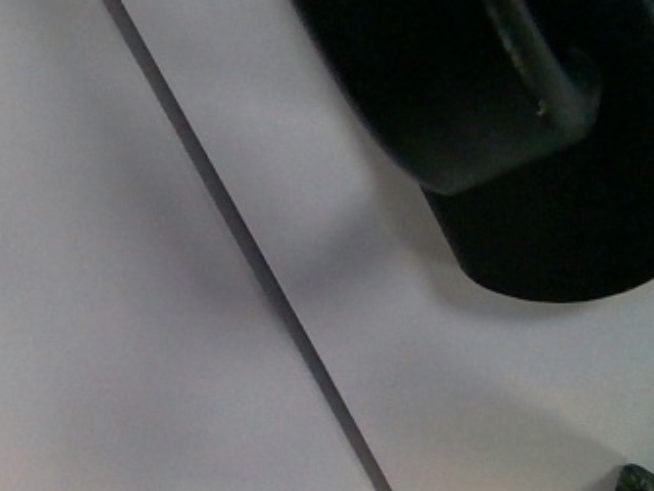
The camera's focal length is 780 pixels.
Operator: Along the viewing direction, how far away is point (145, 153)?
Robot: 10.7 centimeters
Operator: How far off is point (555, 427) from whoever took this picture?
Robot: 9.9 centimeters
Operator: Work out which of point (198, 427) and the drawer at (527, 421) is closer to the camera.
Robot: The drawer at (527, 421)
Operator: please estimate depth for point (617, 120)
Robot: 7.6 centimeters
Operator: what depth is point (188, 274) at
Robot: 11.2 centimeters
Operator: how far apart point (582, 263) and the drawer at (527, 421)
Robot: 2.6 centimeters
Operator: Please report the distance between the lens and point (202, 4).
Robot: 9.3 centimeters
